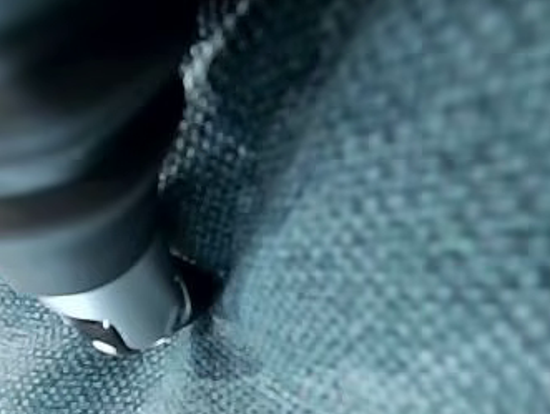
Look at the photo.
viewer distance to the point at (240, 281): 0.088 meters
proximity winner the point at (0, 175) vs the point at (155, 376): the point at (0, 175)
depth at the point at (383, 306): 0.070 meters
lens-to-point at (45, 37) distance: 0.048 meters
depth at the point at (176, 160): 0.095 meters
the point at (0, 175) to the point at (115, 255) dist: 0.026 meters
